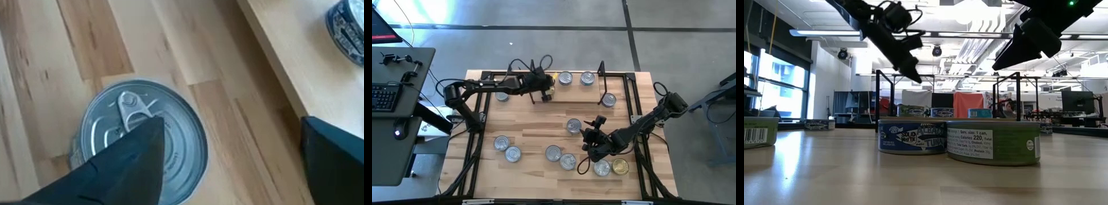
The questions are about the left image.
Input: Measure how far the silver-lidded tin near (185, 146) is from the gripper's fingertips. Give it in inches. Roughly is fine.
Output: roughly 5 inches
